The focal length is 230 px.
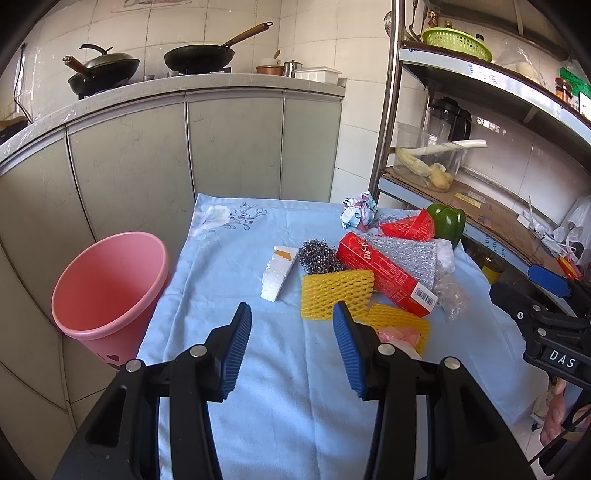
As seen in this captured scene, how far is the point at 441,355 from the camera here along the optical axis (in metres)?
0.200

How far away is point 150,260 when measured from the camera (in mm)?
337

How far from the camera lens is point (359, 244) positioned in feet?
0.839

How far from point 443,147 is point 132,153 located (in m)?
0.906

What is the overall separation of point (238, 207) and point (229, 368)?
362 millimetres

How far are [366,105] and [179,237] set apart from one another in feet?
3.270

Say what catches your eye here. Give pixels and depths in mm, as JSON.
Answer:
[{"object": "red box", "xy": [386, 275], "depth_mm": 235}, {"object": "pink bin", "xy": [107, 291], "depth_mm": 329}, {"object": "steel scourer", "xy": [317, 257], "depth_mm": 266}, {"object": "light blue tablecloth", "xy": [229, 266], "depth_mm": 299}]

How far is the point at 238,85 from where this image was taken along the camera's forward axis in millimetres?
599

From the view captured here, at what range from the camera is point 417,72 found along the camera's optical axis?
45.4 centimetres

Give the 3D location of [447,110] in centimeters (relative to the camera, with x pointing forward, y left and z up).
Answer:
(51.3, -50.5, 45.8)

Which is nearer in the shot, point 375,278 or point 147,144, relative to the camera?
point 375,278

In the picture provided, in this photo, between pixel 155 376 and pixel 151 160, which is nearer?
pixel 155 376

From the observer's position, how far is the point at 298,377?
7.33 inches

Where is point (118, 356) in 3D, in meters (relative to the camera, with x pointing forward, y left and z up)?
(0.210, 0.234, -0.141)

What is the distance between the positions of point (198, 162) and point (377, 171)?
56.9 cm

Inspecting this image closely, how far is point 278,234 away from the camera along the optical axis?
0.364 metres

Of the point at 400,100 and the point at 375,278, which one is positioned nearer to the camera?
the point at 375,278

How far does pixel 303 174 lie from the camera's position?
104.8cm
